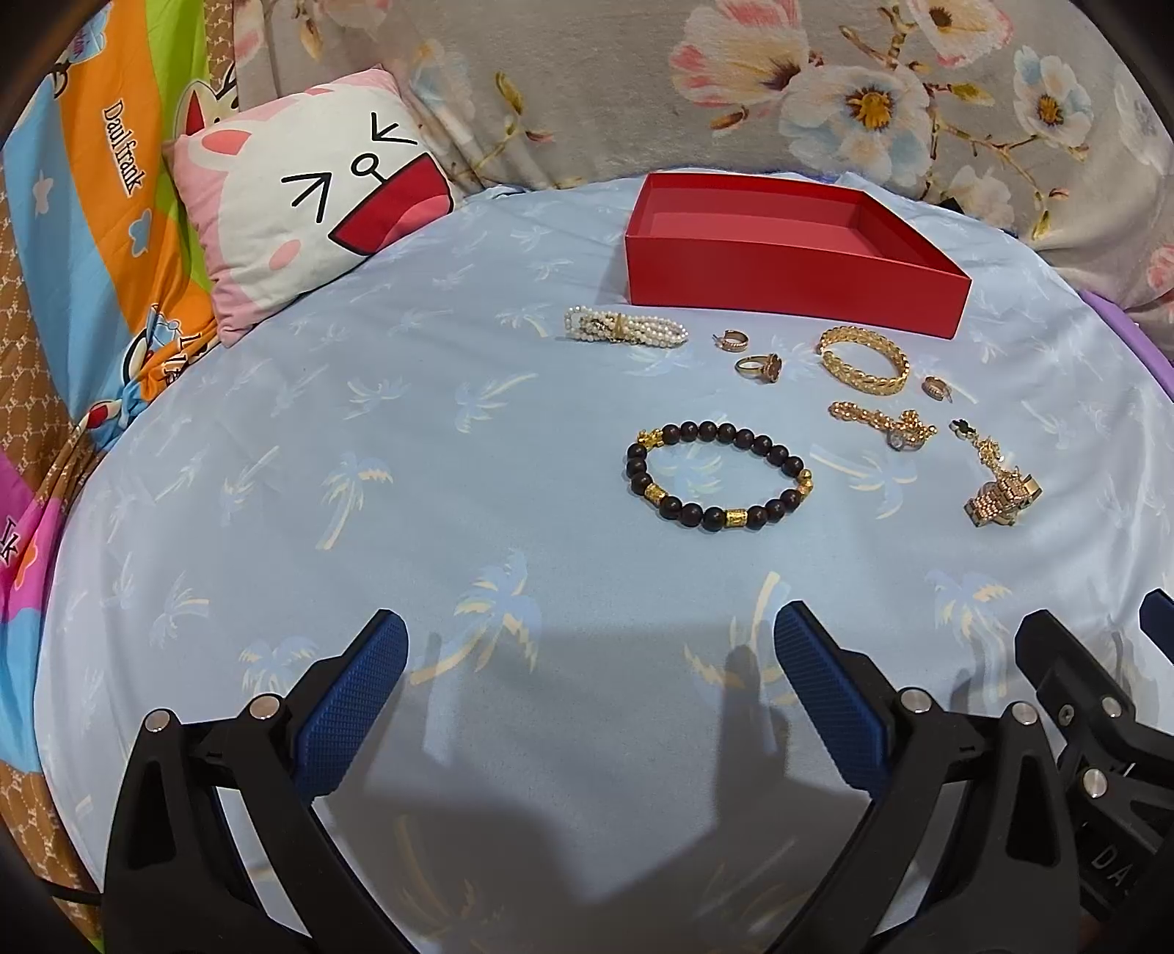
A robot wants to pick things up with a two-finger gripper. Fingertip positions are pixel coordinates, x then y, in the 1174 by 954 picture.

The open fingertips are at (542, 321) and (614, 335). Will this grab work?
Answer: No

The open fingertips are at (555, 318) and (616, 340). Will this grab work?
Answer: No

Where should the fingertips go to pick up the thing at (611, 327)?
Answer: [[560, 352], [597, 307]]

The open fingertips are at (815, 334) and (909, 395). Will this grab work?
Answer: Yes

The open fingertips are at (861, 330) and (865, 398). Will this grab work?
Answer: No

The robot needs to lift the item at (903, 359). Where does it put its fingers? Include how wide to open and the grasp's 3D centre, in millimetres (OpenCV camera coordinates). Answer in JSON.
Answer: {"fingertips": [[803, 338], [923, 384]], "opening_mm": 77, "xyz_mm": [156, -66, 215]}

